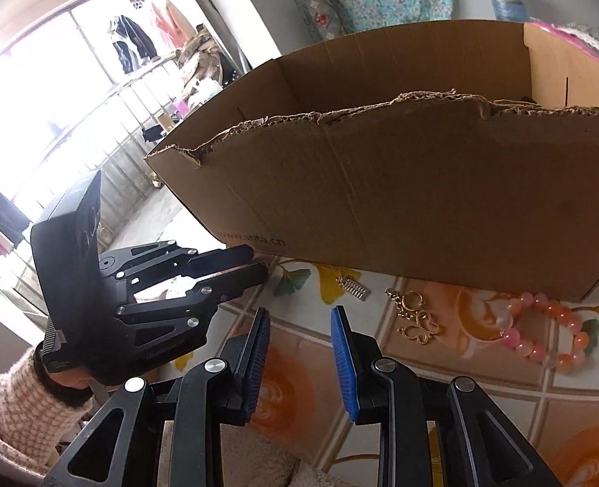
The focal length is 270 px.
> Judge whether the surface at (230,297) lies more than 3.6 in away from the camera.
Yes
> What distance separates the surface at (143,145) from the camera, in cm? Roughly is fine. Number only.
209
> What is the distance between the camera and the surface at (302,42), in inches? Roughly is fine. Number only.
63
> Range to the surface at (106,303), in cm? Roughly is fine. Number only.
14
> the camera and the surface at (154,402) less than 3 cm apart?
No
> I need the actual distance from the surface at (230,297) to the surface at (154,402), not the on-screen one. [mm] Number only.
117
